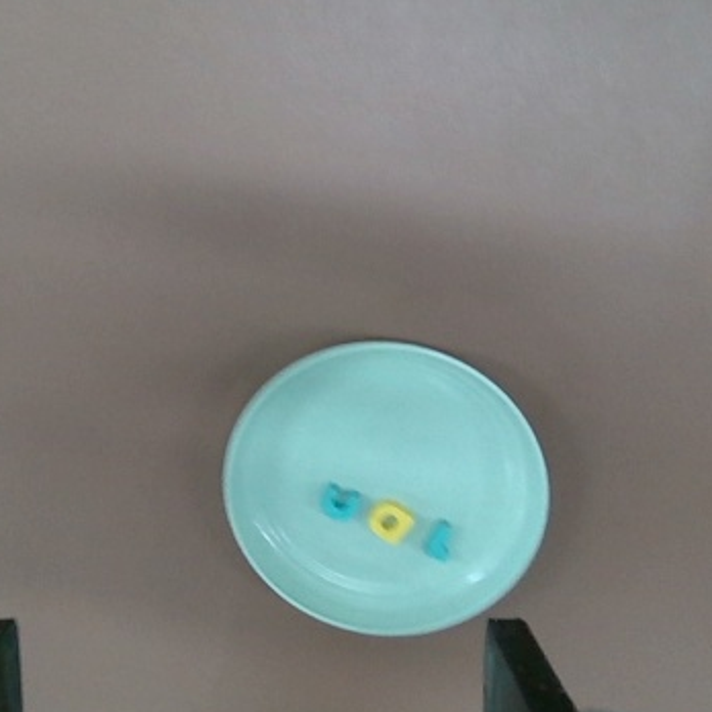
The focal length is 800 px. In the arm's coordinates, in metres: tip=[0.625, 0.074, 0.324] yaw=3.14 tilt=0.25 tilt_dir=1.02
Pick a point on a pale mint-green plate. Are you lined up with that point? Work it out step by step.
Pale mint-green plate: at (391, 420)
Spot straight below the gripper: (360, 274)
Offset right in the image ≈ 0.020 m
Offset up in the image ≈ -0.091 m
Image right, in the arm's axes = (cos(yaw), sin(yaw)) = (cos(3.14), sin(3.14)) = (-1.000, 0.002)
Image up, in the arm's axes = (-sin(yaw), cos(yaw)) = (-0.002, -1.000)
Move = offset right * image right + offset up * image up = 0.020 * (-1.000, 0.002) + (-0.091) * (-0.002, -1.000) = (-0.020, 0.091) m
New position = tip + move = (0.625, 0.074) + (-0.020, 0.091) = (0.605, 0.165) m
Length of the move = sqrt((-0.020)^2 + 0.091^2) = 0.093 m
Lined up (within 0.02 m)? 0.093 >= 0.02, so no
